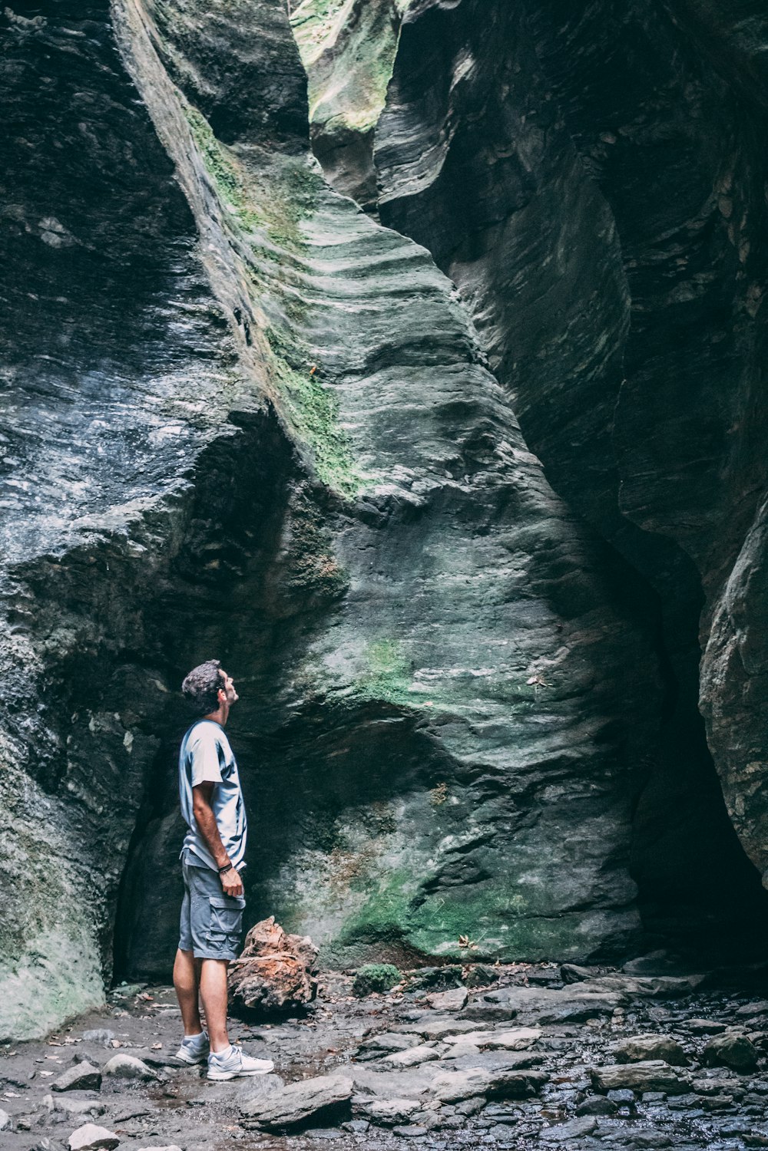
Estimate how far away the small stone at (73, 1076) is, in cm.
359.6
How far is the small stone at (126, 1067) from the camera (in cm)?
380.5
